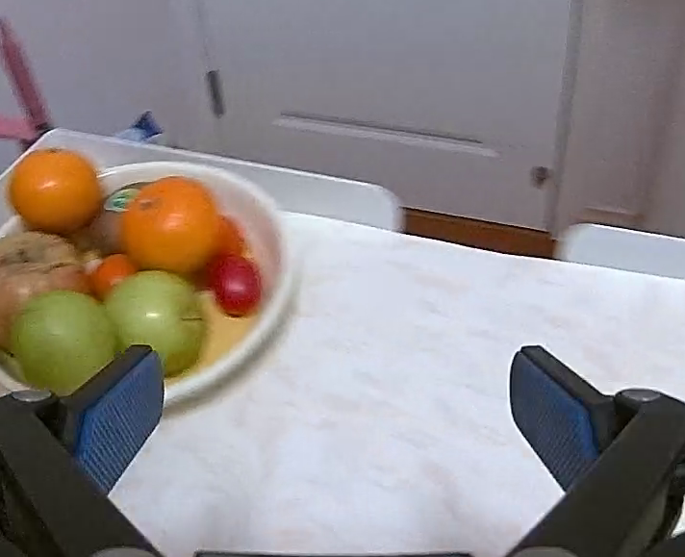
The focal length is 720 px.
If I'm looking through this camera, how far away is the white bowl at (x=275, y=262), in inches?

15.9 inches

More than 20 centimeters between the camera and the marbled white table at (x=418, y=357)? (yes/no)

yes

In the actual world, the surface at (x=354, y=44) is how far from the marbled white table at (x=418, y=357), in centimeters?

104.8 centimeters

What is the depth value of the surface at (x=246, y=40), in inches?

54.2 inches

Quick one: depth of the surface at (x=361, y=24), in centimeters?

127.5 centimeters

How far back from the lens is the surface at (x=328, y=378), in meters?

0.374 meters

